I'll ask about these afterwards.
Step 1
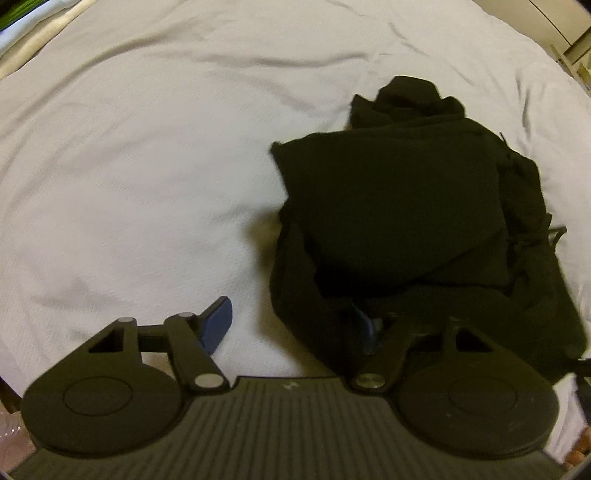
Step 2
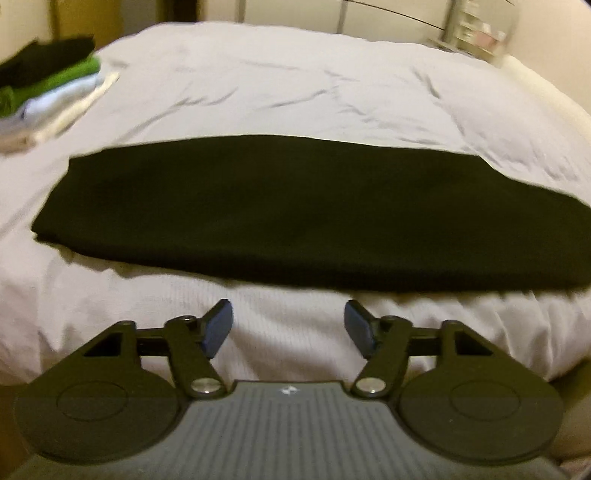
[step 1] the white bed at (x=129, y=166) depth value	0.187 meters
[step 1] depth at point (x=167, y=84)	0.209 meters
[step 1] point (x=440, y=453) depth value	0.036 meters
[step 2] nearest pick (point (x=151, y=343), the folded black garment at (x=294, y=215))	point (x=151, y=343)
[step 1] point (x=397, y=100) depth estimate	0.239 meters
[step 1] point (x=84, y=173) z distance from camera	0.176 meters
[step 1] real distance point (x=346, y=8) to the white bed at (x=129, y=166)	0.367 meters
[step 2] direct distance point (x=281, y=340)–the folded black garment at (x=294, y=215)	0.111 meters
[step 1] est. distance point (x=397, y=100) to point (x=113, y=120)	0.267 meters
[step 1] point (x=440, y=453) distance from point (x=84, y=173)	0.261 meters
